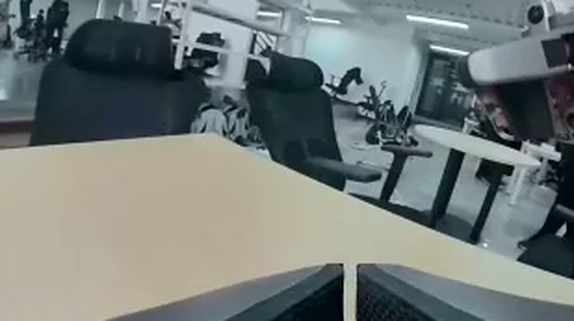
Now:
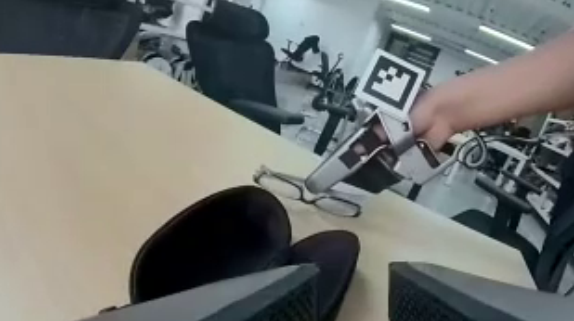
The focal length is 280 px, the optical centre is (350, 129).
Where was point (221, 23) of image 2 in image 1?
[277, 77]
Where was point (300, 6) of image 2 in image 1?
[337, 40]
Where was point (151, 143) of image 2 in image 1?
[253, 243]
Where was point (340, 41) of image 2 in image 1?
[382, 69]
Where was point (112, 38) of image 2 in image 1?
[177, 110]
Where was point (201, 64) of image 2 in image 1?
[264, 122]
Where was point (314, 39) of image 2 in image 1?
[356, 71]
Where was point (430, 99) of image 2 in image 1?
moved
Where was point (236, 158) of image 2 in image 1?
[341, 245]
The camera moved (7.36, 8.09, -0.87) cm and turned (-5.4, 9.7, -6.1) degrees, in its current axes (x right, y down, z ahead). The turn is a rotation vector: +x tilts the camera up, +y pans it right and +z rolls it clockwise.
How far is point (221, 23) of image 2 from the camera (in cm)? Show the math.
In image 1: (277, 77)
Lens distortion: too large to triangulate
Estimated depth ≈ 107.1 cm
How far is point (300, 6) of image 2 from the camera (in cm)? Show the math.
In image 1: (337, 40)
Lens distortion: too large to triangulate
Estimated depth ≈ 479.1 cm
